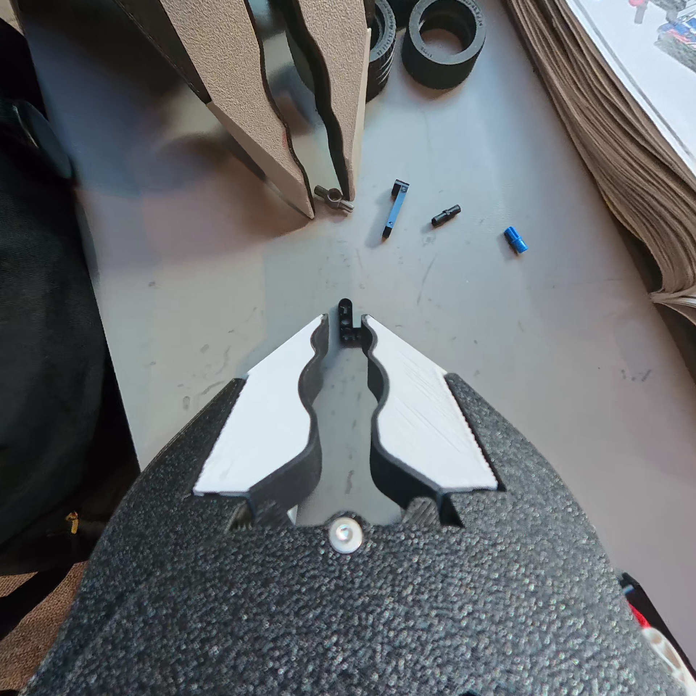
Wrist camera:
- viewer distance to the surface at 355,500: 16 cm.
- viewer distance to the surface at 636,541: 16 cm.
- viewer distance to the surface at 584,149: 17 cm.
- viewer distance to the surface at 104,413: 17 cm.
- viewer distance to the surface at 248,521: 6 cm.
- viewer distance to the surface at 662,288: 16 cm.
